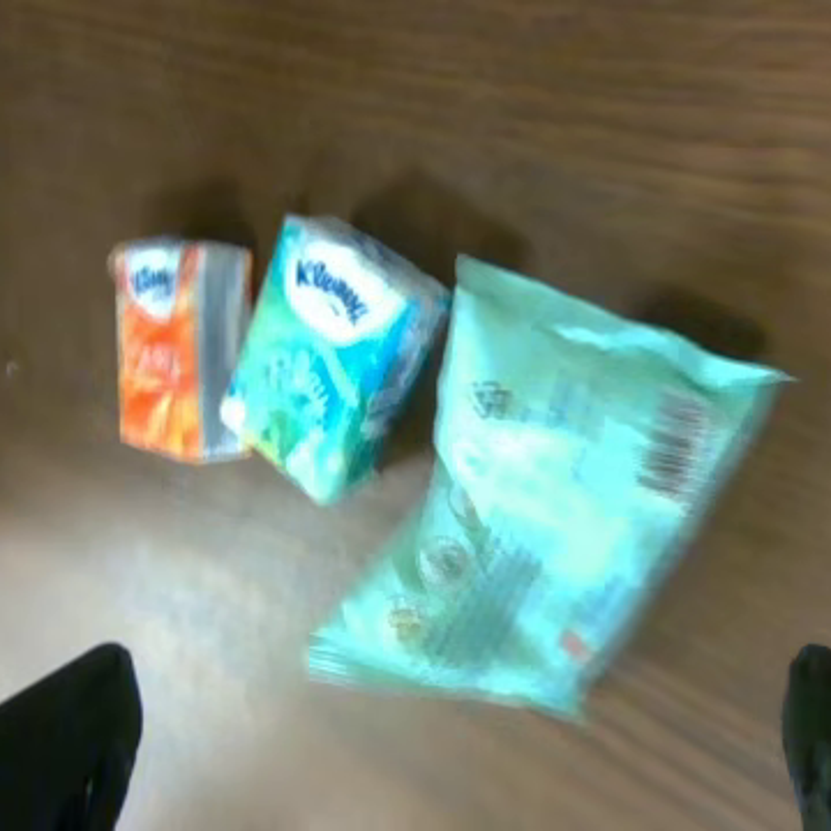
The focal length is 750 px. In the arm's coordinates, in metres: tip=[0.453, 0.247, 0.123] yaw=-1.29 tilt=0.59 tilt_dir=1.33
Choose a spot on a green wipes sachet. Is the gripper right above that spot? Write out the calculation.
Green wipes sachet: at (599, 418)
Going straight down, the gripper lands at: (652, 512)
Gap right in the image: about -0.011 m
Gap up in the image: about 0.022 m
Image right, in the arm's axes = (cos(yaw), sin(yaw)) = (cos(-1.29), sin(-1.29)) = (0.277, -0.961)
Image up, in the arm's axes = (-sin(yaw), cos(yaw)) = (0.961, 0.277)
Move = gap right * image right + gap up * image up = -0.011 * (0.277, -0.961) + 0.022 * (0.961, 0.277) = (0.018, 0.017) m
Target = tip + move = (0.453, 0.247) + (0.018, 0.017) = (0.471, 0.264) m
Distance to move = sqrt(0.018^2 + 0.017^2) = 0.025 m
Lined up (within 0.02 m)? 0.025 >= 0.02, so no
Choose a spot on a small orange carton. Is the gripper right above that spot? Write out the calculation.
Small orange carton: at (183, 280)
Going straight down, the gripper lands at: (652, 512)
Gap right in the image: about -0.163 m
Gap up in the image: about 0.055 m
Image right, in the arm's axes = (cos(yaw), sin(yaw)) = (cos(-1.29), sin(-1.29)) = (0.277, -0.961)
Image up, in the arm's axes = (-sin(yaw), cos(yaw)) = (0.961, 0.277)
Move = gap right * image right + gap up * image up = -0.163 * (0.277, -0.961) + 0.055 * (0.961, 0.277) = (0.008, 0.172) m
Target = tip + move = (0.453, 0.247) + (0.008, 0.172) = (0.461, 0.419) m
Distance to move = sqrt(0.008^2 + 0.172^2) = 0.172 m
Lined up (within 0.02 m)? 0.172 >= 0.02, so no
